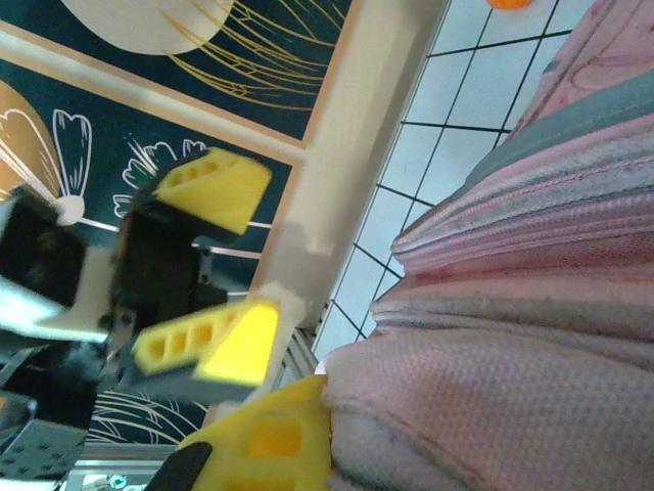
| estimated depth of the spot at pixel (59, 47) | 20 inches |
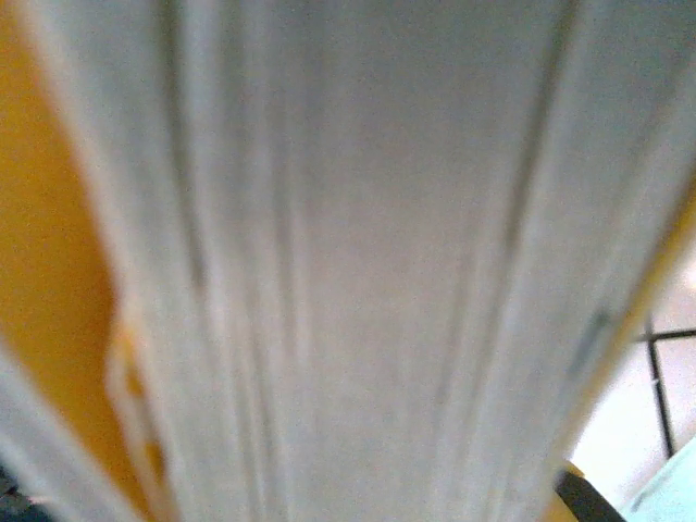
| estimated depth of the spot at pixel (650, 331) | 9 inches |
